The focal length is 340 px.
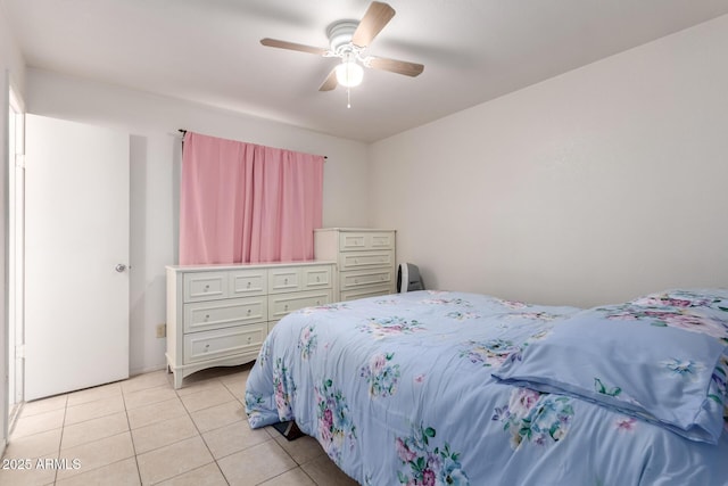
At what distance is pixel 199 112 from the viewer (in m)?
3.16

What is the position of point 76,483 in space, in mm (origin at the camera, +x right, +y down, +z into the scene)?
(-1344, 1123, 1575)

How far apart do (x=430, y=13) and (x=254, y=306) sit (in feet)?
8.22

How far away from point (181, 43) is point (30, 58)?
1185 millimetres

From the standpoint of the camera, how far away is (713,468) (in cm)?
68

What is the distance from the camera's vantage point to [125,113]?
2836mm

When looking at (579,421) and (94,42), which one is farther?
(94,42)

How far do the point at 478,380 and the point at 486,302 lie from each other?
1367 millimetres

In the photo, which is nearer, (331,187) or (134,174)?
(134,174)

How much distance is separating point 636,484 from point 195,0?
2.55 metres

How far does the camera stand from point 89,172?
2586 millimetres

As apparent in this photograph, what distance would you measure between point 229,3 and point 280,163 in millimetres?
1823

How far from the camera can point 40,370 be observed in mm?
2404

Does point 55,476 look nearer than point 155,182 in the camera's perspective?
Yes

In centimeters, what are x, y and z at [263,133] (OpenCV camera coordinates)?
(-106, -115, 354)

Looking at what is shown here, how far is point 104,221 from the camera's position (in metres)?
2.64

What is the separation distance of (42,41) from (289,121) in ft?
6.29

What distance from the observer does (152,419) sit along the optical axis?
214 cm

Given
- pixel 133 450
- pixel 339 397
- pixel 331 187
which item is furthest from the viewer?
pixel 331 187

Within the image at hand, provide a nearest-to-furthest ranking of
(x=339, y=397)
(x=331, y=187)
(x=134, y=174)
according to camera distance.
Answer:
(x=339, y=397), (x=134, y=174), (x=331, y=187)

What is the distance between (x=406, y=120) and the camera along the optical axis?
11.6 feet

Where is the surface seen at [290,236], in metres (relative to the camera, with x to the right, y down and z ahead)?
(-0.79, -0.07, 3.60)

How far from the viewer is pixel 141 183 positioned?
2.91 metres
